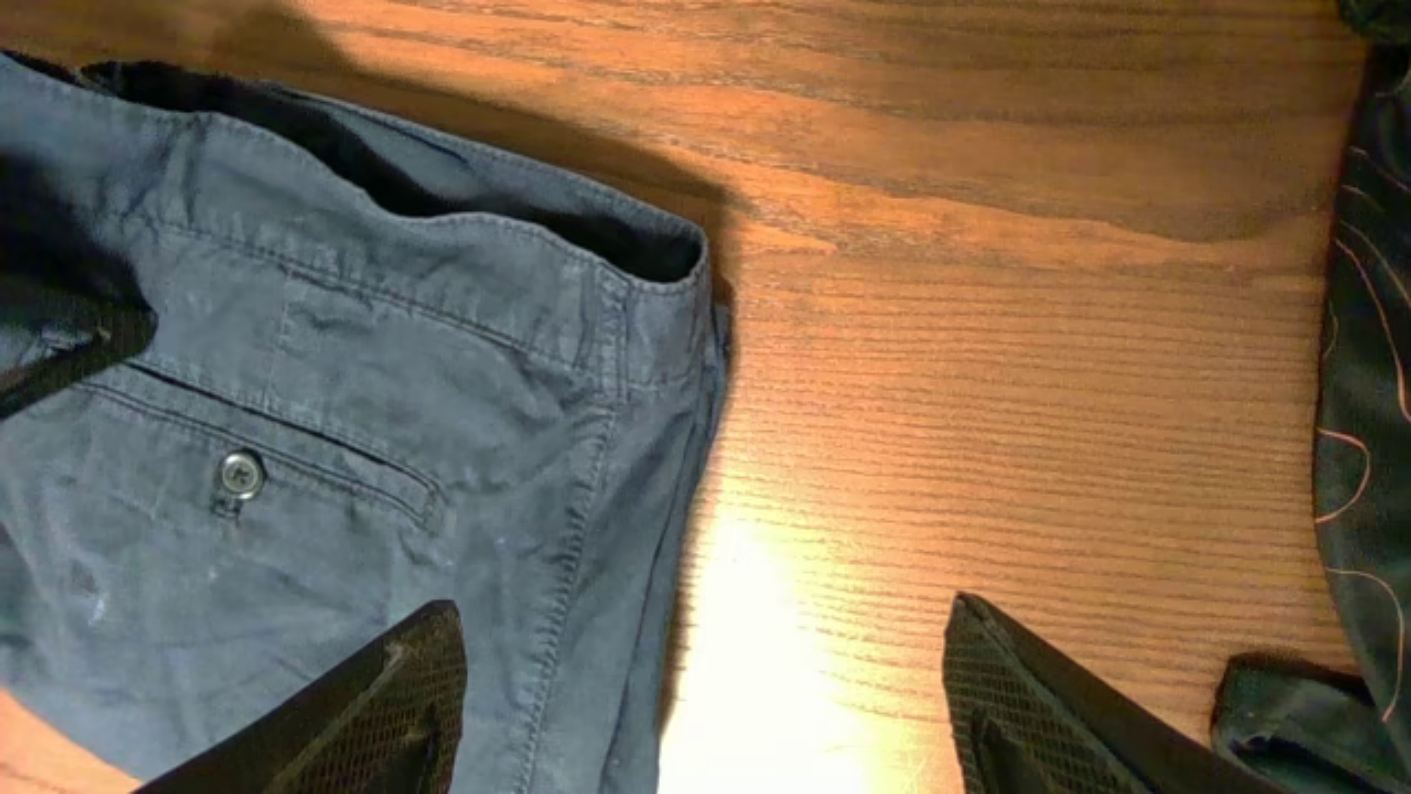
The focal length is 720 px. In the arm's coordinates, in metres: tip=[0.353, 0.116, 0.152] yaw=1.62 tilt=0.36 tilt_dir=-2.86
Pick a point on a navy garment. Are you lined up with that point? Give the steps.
Navy garment: pixel (400, 431)
Going straight down, the gripper lands at: (738, 455)
Gap right in the image ≈ -0.120 m
Gap up in the image ≈ 0.008 m
Image right, in the arm's axes = (cos(yaw), sin(yaw)) = (cos(1.62), sin(1.62)) = (-0.049, 0.999)
Image up, in the arm's axes = (-sin(yaw), cos(yaw)) = (-0.999, -0.049)
Move = gap right × image right + gap up × image up = -0.120 × (-0.049, 0.999) + 0.008 × (-0.999, -0.049) = (-0.002, -0.120) m
Goal = tip + move = (0.353, 0.116) + (-0.002, -0.120) = (0.351, -0.004) m
Length of the move = √((-0.002)² + (-0.120)²) = 0.120 m
Lined up (within 0.02 m)? 0.120 ≥ 0.02, so no
